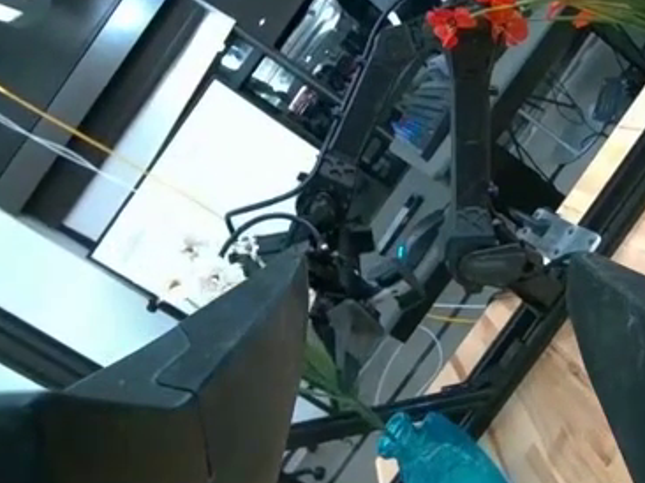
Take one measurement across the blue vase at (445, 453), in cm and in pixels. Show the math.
Physical size ≈ 10.4 cm
Opposite edges: (379, 453), (485, 453)
Size in the image = 485 − 379 = 106 px
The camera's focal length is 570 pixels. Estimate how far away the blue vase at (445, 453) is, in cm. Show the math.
Depth = focal length × physical size / size in the image = 570 × 10.4 / 106 = 55.9 cm
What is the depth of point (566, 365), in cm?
60.0
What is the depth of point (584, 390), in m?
0.552
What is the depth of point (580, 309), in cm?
10.0
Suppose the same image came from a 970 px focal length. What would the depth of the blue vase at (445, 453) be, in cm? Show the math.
Depth = focal length × physical size / size in the image = 970 × 10.4 / 106 = 95.2 cm
